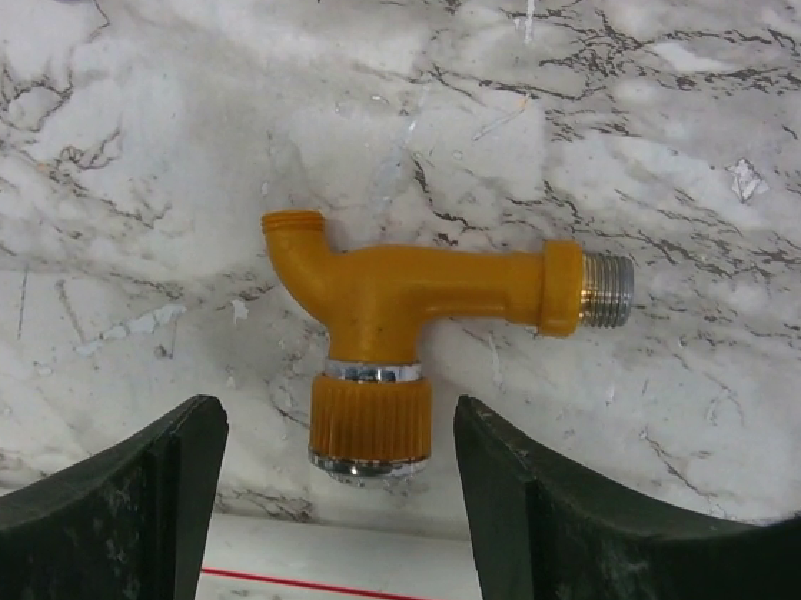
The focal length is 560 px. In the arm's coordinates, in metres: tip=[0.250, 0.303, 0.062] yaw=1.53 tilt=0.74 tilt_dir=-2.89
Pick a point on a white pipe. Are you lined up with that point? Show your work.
White pipe: pixel (288, 557)
Spot straight below the gripper: (347, 401)
Offset right in the image ≈ -0.028 m
Offset up in the image ≈ -0.061 m
Image right, in the arm's axes = (cos(yaw), sin(yaw)) = (cos(1.53), sin(1.53)) = (0.041, 0.999)
Image up, in the arm's axes = (-sin(yaw), cos(yaw)) = (-0.999, 0.041)
Move = offset right × image right + offset up × image up = -0.028 × (0.041, 0.999) + (-0.061) × (-0.999, 0.041) = (0.060, -0.030) m
New position = tip + move = (0.250, 0.303) + (0.060, -0.030) = (0.310, 0.273) m
Length of the move = √(0.060² + (-0.030)²) = 0.067 m
Lined up (within 0.02 m)? 0.067 ≥ 0.02, so no
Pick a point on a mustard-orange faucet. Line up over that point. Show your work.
Mustard-orange faucet: pixel (376, 293)
Spot straight below the gripper: (347, 401)
Offset right in the image ≈ 0.006 m
Offset up in the image ≈ 0.030 m
Image right, in the arm's axes = (cos(yaw), sin(yaw)) = (cos(1.53), sin(1.53)) = (0.041, 0.999)
Image up, in the arm's axes = (-sin(yaw), cos(yaw)) = (-0.999, 0.041)
Move = offset right × image right + offset up × image up = 0.006 × (0.041, 0.999) + 0.030 × (-0.999, 0.041) = (-0.030, 0.007) m
New position = tip + move = (0.250, 0.303) + (-0.030, 0.007) = (0.220, 0.310) m
Length of the move = √((-0.030)² + 0.007²) = 0.031 m
Lined up before the move (within 0.02 m)? 0.031 ≥ 0.02, so no
